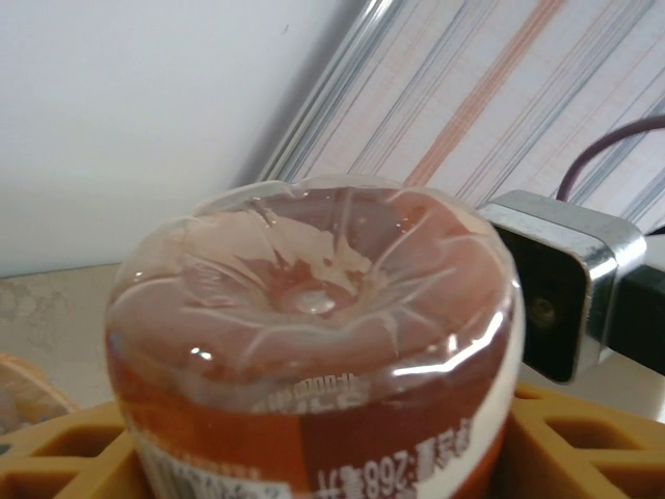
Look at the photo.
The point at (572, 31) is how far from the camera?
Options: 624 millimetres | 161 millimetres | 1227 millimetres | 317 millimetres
624 millimetres
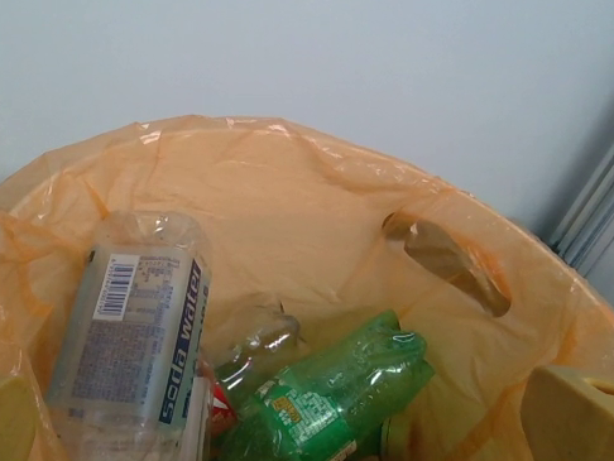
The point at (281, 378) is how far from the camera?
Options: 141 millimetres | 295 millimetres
295 millimetres
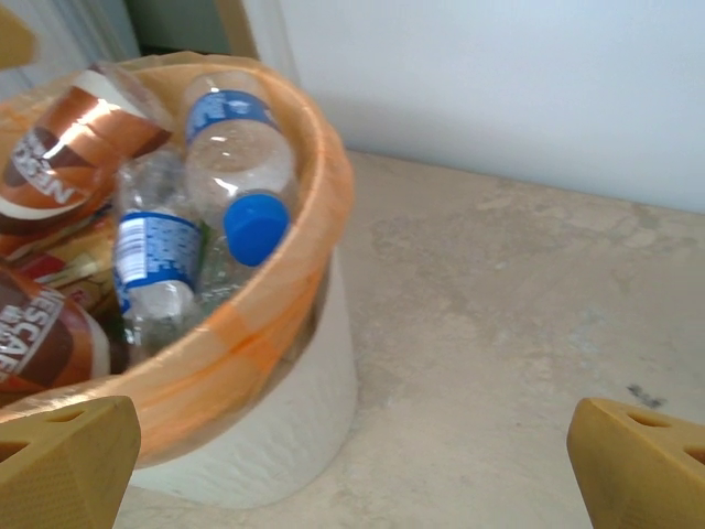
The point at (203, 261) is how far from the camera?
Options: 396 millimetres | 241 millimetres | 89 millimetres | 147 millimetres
241 millimetres
